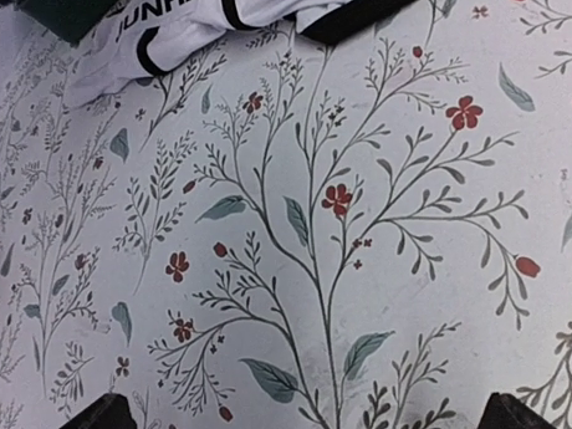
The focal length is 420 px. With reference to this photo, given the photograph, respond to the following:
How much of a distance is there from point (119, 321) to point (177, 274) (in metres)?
0.050

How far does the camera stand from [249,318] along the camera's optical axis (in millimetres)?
197

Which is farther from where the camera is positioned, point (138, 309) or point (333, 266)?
point (138, 309)

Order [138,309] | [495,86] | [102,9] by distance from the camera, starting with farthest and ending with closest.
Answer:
1. [102,9]
2. [138,309]
3. [495,86]

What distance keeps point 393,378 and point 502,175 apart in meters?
0.097

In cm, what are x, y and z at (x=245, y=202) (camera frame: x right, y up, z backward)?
(-2.1, 0.6, -22.2)

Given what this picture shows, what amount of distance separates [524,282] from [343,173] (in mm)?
97

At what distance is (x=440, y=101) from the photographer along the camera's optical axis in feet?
0.627

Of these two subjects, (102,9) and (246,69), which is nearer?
(246,69)

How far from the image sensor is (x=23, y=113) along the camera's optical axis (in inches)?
16.54

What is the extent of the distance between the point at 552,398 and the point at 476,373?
0.032 meters

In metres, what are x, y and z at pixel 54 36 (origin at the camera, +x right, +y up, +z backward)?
(-0.308, 0.232, -0.470)

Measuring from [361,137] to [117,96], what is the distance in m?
0.221

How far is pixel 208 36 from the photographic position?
0.270 m

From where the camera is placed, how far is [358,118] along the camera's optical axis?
20.9 cm

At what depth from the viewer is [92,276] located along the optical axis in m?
0.259

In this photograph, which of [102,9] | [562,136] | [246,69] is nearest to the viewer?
[562,136]

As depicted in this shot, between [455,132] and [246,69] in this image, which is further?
[246,69]

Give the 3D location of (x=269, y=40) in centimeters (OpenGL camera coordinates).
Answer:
(-1.2, 11.4, -26.2)

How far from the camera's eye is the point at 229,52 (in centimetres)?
27.5

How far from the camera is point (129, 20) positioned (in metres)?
0.300

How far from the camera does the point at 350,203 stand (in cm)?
19.4

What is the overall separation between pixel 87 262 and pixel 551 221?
0.887ft
